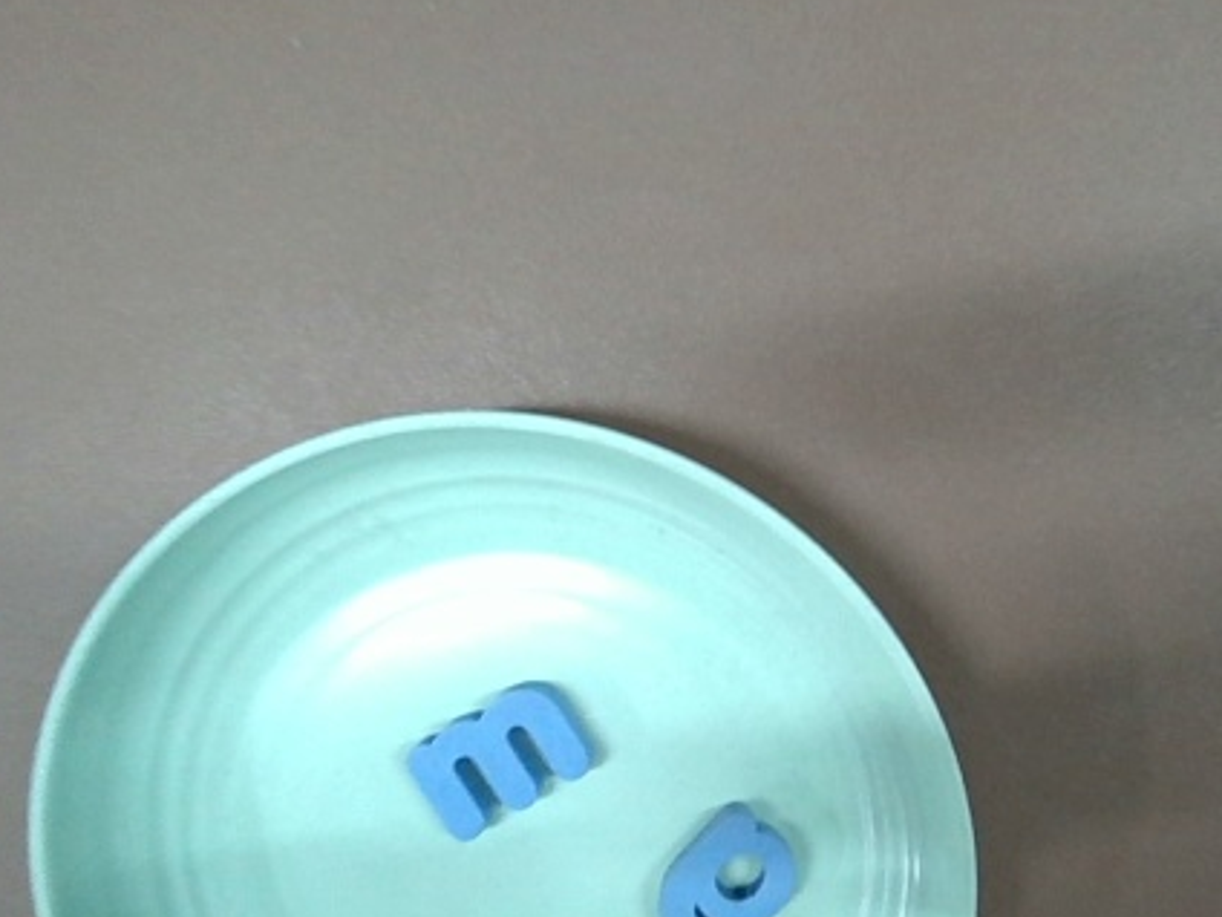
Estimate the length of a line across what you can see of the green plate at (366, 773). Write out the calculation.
True span ≈ 19.2 cm
Endpoints: (34, 805), (941, 719)
Span in pixels = √((941 − 34)² + (805 − 719)²) = 911 px
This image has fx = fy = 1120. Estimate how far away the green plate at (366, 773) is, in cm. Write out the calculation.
Distance = focal length × true span / span in pixels = 1120 × 19.2 / 911 = 23.6 cm
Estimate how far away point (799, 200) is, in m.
0.230
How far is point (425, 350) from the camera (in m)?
0.240
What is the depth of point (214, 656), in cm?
24.3
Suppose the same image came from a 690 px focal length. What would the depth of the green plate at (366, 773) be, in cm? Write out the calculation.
Distance = focal length × true span / span in pixels = 690 × 19.2 / 911 = 14.5 cm
